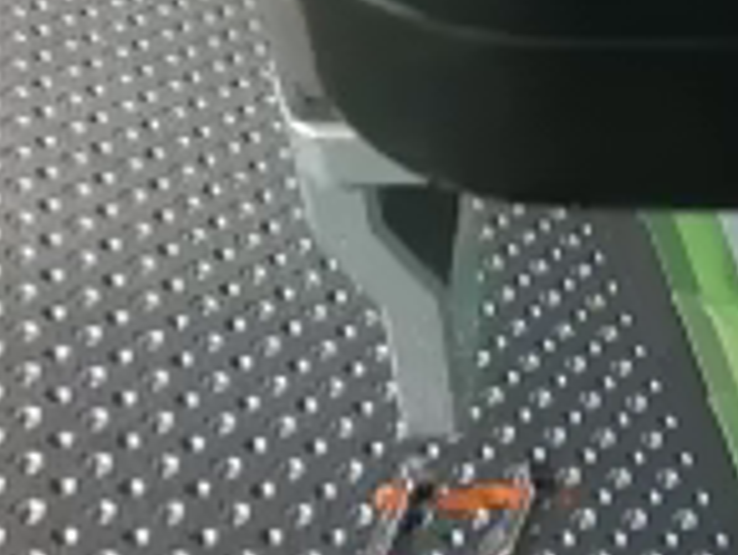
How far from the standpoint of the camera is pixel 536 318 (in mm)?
613

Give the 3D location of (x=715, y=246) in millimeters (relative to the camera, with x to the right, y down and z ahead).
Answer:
(155, -14, 685)

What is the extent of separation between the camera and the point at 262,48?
2.372ft

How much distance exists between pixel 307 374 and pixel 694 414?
0.15 m

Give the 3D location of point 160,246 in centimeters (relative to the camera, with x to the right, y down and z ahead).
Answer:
(-7.6, -1.1, 59.3)

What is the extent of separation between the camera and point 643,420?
579mm

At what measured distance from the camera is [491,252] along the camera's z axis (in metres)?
0.64

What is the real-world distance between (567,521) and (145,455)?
141mm

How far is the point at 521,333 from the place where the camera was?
1.980 feet

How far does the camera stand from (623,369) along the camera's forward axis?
0.60 meters

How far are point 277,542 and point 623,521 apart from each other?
0.407 feet

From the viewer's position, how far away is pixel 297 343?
56.7cm

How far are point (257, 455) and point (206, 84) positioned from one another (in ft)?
0.73

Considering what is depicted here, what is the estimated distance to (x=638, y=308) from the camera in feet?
2.08

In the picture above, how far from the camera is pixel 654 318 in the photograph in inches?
24.88

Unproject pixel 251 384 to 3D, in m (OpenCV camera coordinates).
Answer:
(-0.040, 0.037, 0.545)
